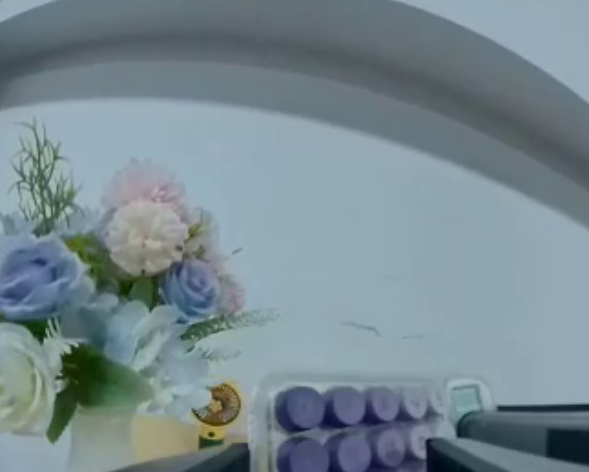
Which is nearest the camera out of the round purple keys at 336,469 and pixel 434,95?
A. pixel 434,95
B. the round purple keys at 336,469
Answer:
B.
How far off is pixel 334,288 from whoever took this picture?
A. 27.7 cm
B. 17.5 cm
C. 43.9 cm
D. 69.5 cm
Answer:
C.
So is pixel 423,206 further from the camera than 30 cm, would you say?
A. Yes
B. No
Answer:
A.
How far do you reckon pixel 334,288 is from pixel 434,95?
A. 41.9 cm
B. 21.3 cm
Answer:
A.
